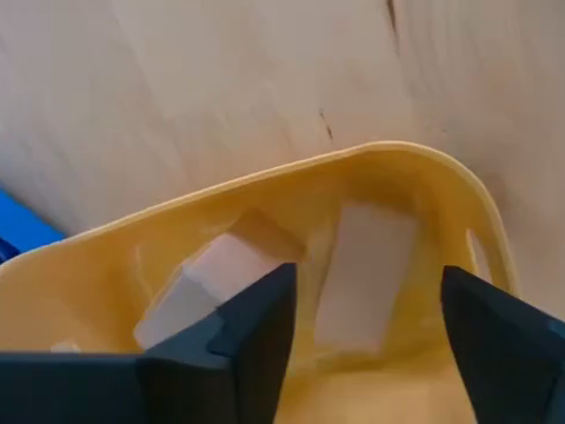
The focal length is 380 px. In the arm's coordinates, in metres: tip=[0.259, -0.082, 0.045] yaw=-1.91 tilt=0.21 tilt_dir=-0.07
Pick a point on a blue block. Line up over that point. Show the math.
Blue block: pixel (1, 230)
Spot straight below the gripper: (369, 250)
Error right in the image ~ -0.142 m
Error up in the image ~ 0.008 m
Image right, in the arm's axes = (cos(yaw), sin(yaw)) = (cos(-1.91), sin(-1.91)) = (-0.333, -0.943)
Image up, in the arm's axes = (-sin(yaw), cos(yaw)) = (0.943, -0.333)
Move = error right * image right + error up * image up = -0.142 * (-0.333, -0.943) + 0.008 * (0.943, -0.333) = (0.055, 0.131) m
Target = tip + move = (0.259, -0.082) + (0.055, 0.131) = (0.314, 0.049) m
Length of the move = sqrt(0.055**2 + 0.131**2) = 0.142 m
Lined up before the move (within 0.02 m)? 0.142 >= 0.02, so no
